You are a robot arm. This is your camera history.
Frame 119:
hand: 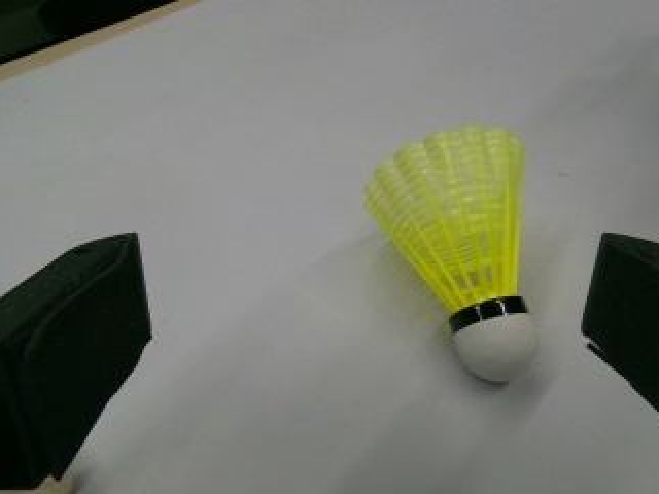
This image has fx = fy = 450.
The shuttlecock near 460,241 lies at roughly 15.1 centimeters from the camera.
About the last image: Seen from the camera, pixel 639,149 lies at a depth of 23.7 centimeters.
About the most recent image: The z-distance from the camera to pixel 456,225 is 15.2 centimeters.
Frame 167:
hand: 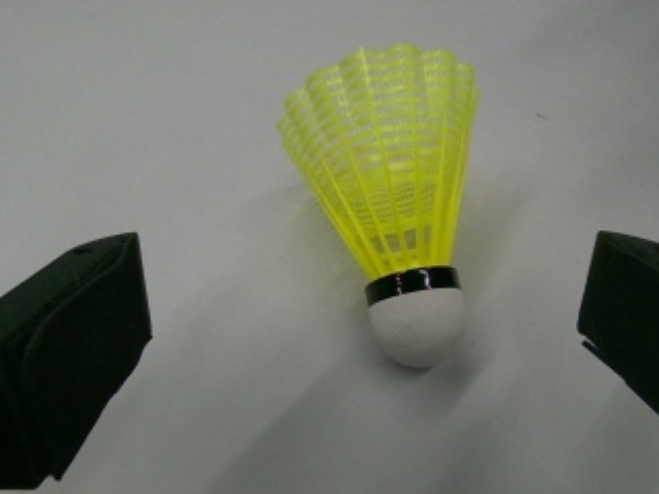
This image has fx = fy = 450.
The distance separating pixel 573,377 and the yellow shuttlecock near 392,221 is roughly 6.9 centimeters.
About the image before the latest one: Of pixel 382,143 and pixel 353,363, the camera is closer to pixel 353,363.
